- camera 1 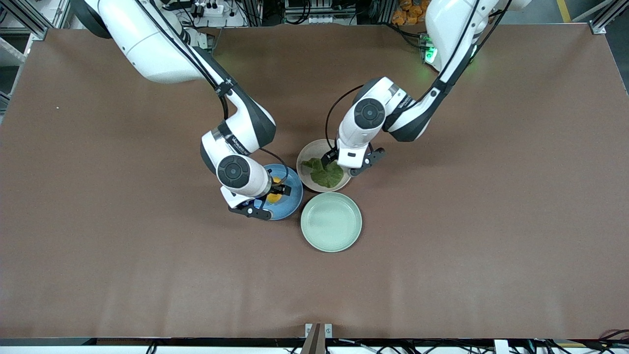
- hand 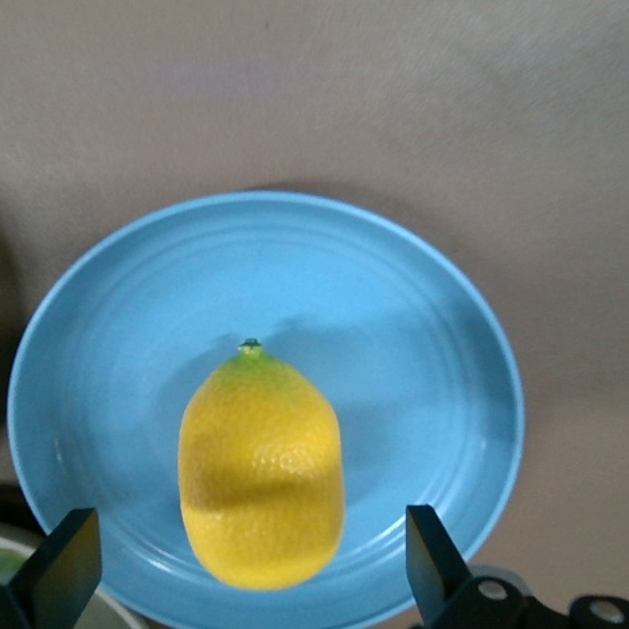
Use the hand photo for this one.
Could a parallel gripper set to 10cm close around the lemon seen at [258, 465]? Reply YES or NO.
YES.

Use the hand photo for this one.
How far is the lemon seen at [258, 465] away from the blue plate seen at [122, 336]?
Somewhere around 7.8cm.

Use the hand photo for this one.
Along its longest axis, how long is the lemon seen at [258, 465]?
About 8.8cm, I think.

